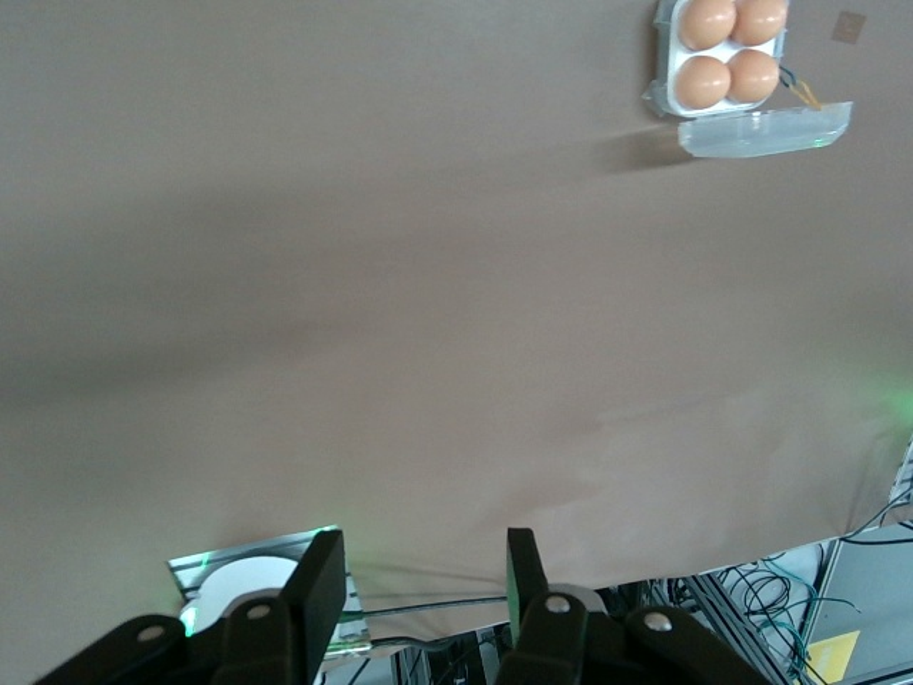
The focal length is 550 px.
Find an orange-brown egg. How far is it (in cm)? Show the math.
Position in the image: (756, 70)
Edges: (732, 76), (778, 76)
Size in pixels = 778 - 732 = 46 px
Actual size ≈ 3.7 cm
Distance from the camera = focal length · actual size / size in pixels = 550 · 3.7 / 46 = 44.2 cm
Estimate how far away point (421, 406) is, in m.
0.607
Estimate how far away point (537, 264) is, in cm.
55.7
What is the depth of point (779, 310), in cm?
65.0
